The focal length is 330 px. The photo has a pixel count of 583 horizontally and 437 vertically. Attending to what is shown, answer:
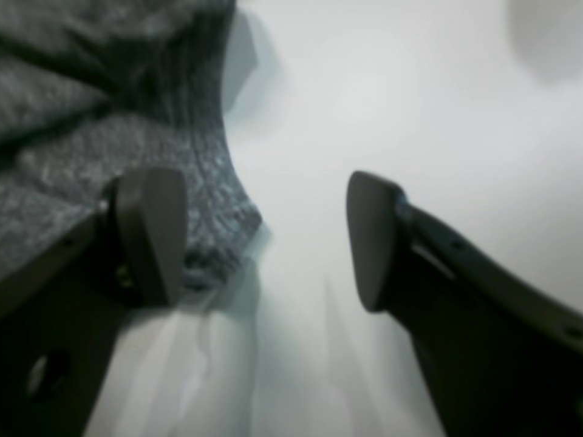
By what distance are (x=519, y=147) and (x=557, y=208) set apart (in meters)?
0.04

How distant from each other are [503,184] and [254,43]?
0.513ft

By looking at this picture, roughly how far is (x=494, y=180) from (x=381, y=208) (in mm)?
142

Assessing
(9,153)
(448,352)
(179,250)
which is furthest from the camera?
(9,153)

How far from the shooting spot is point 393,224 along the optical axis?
8.1 cm

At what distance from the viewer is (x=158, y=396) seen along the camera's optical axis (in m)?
0.15

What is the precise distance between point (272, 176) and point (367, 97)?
0.219ft

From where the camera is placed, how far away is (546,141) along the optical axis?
204 mm

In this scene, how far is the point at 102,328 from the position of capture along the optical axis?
77 mm

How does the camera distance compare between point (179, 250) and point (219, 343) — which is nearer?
point (179, 250)

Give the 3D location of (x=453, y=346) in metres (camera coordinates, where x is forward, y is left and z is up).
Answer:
(0.071, -0.033, -0.026)

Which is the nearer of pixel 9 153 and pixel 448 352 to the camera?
pixel 448 352

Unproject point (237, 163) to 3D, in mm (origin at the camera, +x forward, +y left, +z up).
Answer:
(165, 28, 27)

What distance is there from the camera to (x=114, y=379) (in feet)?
0.48

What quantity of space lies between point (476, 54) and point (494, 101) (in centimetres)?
2.8

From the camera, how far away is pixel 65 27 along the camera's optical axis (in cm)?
13.2

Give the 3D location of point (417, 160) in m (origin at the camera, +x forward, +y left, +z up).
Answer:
(0.185, -0.067, 0.031)

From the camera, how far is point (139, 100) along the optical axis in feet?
0.51

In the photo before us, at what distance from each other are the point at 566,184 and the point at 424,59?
0.11m

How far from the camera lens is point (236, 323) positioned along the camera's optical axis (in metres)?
0.16

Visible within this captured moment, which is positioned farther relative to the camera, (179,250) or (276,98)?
(276,98)

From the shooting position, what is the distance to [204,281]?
149 mm

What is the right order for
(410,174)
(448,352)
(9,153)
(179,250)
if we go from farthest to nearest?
(410,174) > (9,153) > (179,250) > (448,352)
